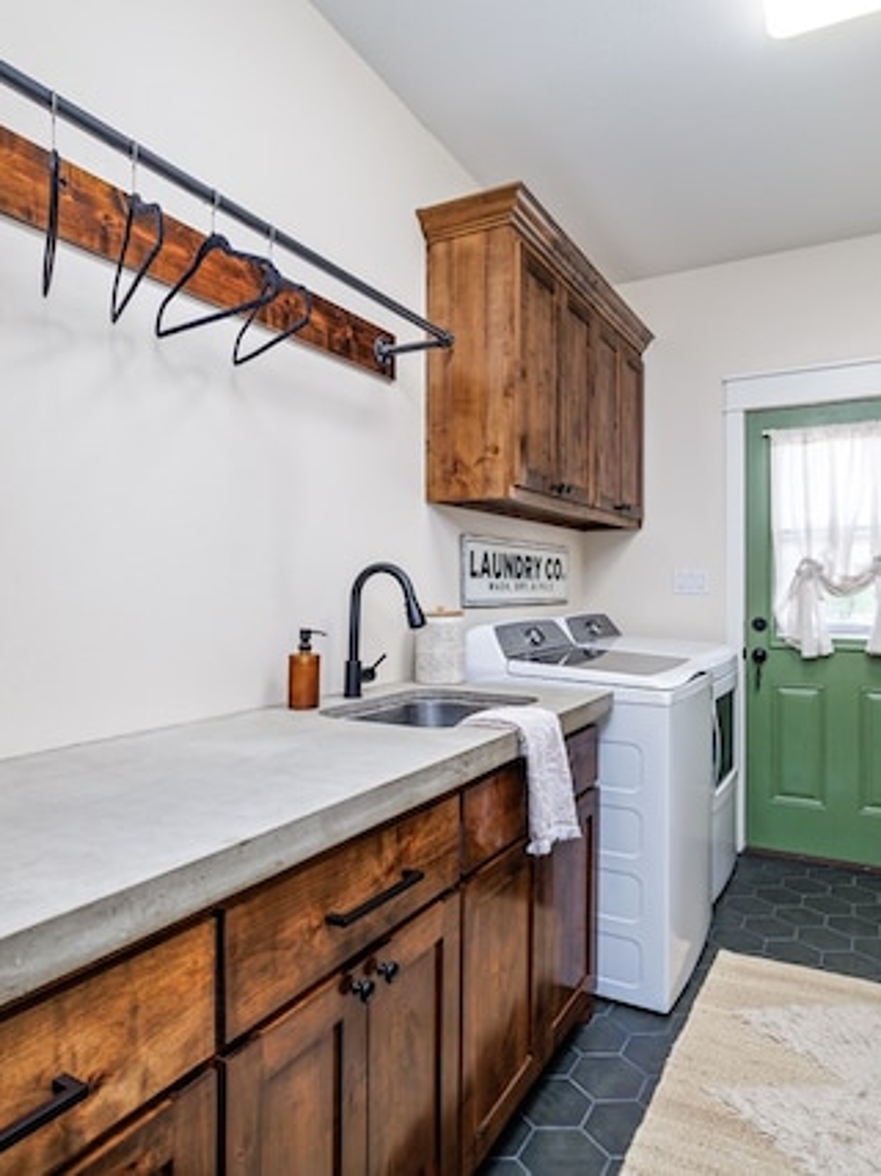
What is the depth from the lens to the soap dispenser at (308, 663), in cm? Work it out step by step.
Edge pixels: (307, 626), (302, 710)
Real span parallel to the image plane ≈ 19.0 cm
Apparent span = √((307 − 302)² + (710 − 626)²) = 84 px
Focal length ≈ 770 px
Distance = focal length × real span / apparent span = 770 × 19.0 / 84 = 174.2 cm
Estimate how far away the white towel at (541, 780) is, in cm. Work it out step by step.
Edge pixels: (499, 707), (573, 840)
Real span parallel to the image plane ≈ 31.6 cm
Apparent span = √((573 − 499)² + (840 − 707)²) = 152 px
Distance = focal length × real span / apparent span = 770 × 31.6 / 152 = 160.1 cm
